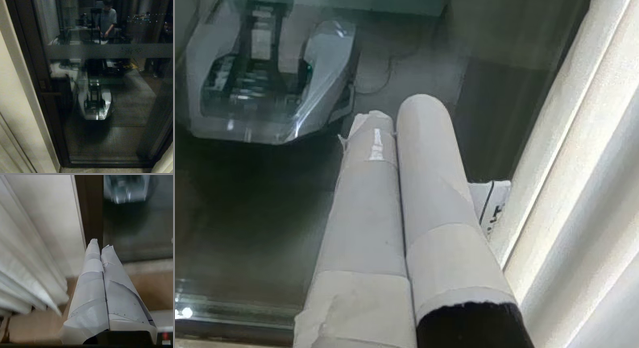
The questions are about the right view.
How far off is the point at column 308, row 221 from whoever took this picture?
A. 0.97 metres B. 0.61 metres
A
Range to the point at column 231, row 334?
A. 0.80 metres B. 1.20 metres C. 1.82 metres D. 2.74 metres
B
the depth at the point at column 221, row 332?
A. 0.58 metres B. 1.20 metres
B
